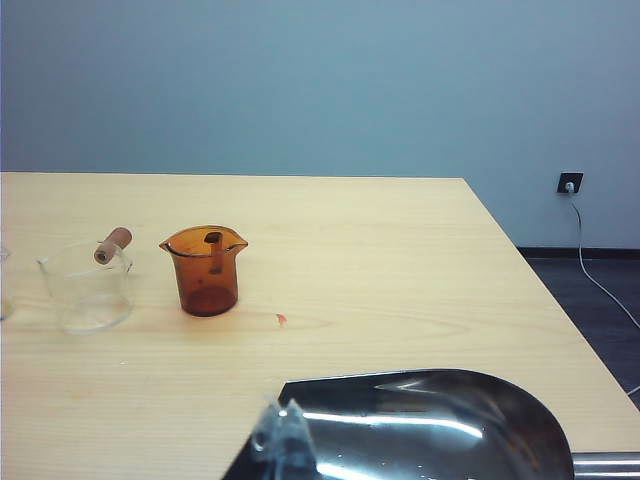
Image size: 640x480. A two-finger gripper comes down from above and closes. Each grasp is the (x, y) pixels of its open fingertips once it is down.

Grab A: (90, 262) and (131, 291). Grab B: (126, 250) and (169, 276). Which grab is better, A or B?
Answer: A

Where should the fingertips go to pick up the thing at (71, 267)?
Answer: [[36, 288], [142, 270]]

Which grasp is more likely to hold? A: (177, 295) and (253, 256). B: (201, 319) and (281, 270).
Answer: A

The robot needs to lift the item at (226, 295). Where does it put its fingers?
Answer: [[153, 276], [258, 262]]

